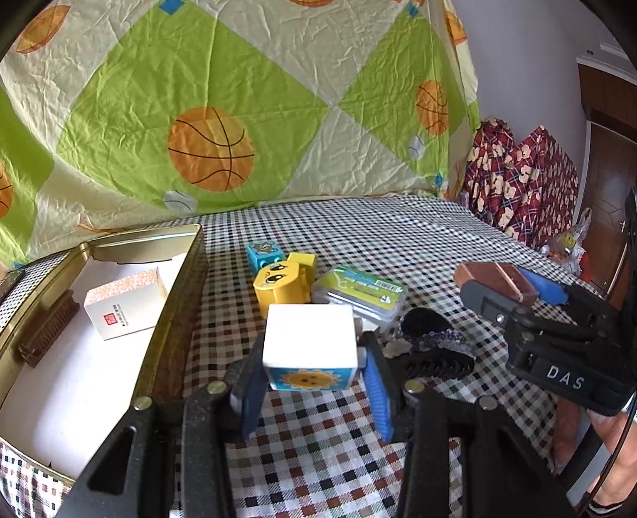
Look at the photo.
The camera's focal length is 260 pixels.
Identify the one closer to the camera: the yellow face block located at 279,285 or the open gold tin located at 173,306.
The open gold tin.

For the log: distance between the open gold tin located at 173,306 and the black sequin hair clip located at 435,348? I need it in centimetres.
18.6 cm.

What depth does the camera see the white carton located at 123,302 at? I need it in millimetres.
162 mm.

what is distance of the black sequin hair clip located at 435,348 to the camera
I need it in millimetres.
155 mm.

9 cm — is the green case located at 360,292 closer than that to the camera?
No.

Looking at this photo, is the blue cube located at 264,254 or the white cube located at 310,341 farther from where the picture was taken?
The blue cube.

